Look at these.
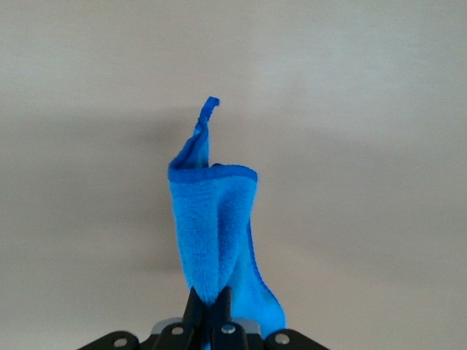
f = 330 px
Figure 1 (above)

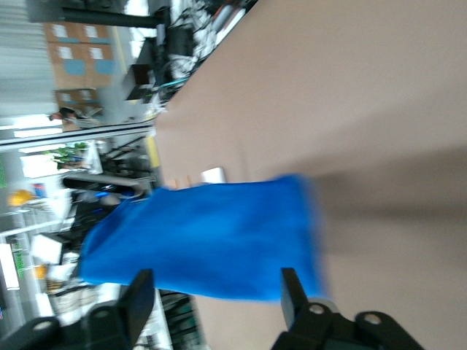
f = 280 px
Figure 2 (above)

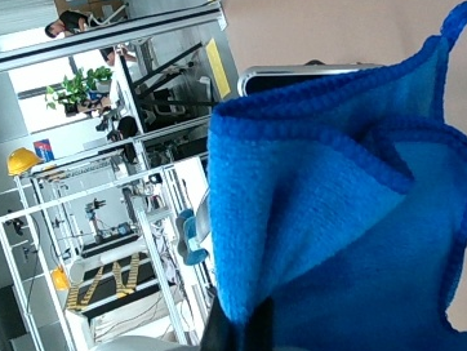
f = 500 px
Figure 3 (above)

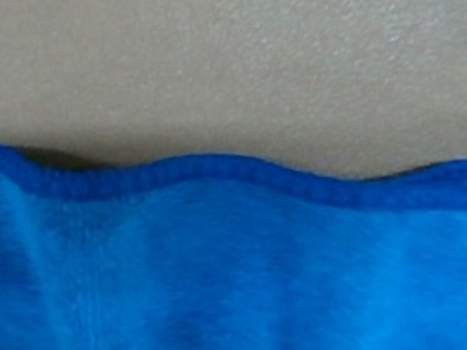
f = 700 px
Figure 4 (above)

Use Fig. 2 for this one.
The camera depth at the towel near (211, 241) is 28.5cm.
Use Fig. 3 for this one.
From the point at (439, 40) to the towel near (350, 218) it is 8.9cm.
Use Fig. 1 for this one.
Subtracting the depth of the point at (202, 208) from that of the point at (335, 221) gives 22.9cm.
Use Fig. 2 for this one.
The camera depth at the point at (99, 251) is 27.8cm.
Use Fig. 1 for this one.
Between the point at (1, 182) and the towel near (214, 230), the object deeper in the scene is the point at (1, 182).
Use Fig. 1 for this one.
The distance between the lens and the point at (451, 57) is 32.1cm.
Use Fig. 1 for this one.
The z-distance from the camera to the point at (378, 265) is 37.9cm.
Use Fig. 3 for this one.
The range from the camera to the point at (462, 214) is 17.6cm.
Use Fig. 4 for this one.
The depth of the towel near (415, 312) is 14.4cm.
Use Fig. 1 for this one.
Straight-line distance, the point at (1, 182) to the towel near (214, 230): 36.5cm.
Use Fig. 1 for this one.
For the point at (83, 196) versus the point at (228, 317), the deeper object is the point at (83, 196).
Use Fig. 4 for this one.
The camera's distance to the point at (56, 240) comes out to 13.3cm.
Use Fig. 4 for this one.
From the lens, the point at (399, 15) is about 13.8cm away.
